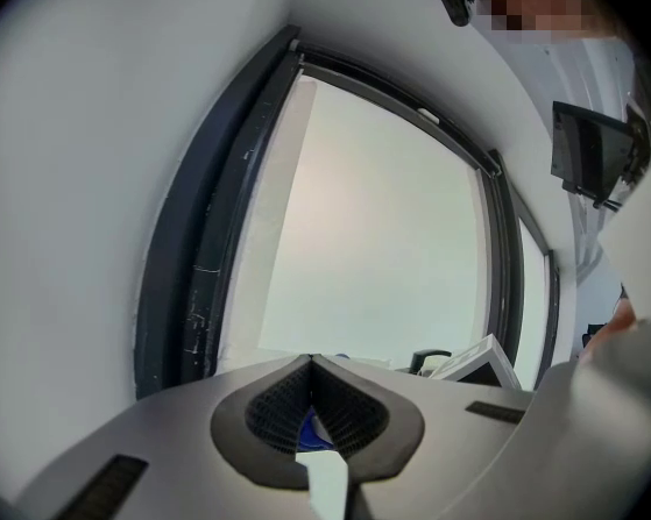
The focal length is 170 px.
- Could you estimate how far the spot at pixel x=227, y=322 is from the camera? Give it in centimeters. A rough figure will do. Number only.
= 24
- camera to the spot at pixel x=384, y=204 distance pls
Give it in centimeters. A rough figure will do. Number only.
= 39
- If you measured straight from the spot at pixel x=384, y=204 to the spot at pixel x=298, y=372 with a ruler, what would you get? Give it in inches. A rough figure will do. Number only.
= 15
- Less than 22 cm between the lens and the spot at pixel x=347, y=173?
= No
